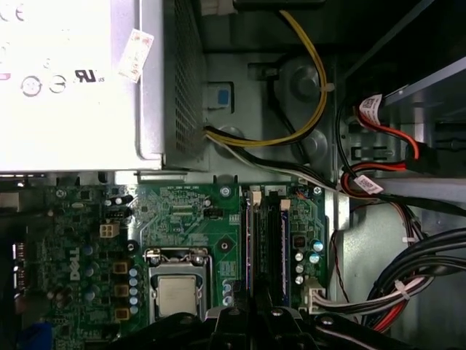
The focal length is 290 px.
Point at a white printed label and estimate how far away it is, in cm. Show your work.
Location: (138, 47)
Edge pixels: (127, 77), (143, 32)
Size in the image = √((143 − 127)² + (77 − 32)²) = 48 px
Physical size ≈ 1.5 cm
Distance from the camera = focal length × physical size / size in the image = 290 × 1.5 / 48 = 9.1 cm
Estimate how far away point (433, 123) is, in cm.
23.0
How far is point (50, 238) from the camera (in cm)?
23.1
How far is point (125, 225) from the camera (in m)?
0.23
